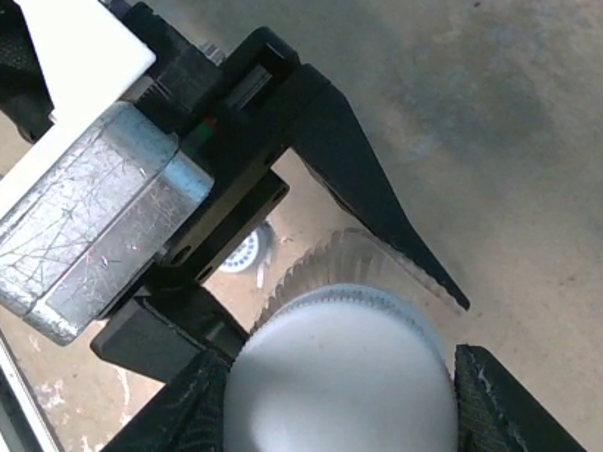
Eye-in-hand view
depth to the spot at pixel (52, 286): 0.103m
far object the spot at pixel (453, 224) vs the spot at pixel (234, 58): the spot at pixel (453, 224)
depth reading for the spot at pixel (84, 130): 0.102m
farther target (the spot at pixel (555, 150), the spot at pixel (193, 336)): the spot at pixel (555, 150)
the spot at pixel (305, 368) observed depth: 0.094m
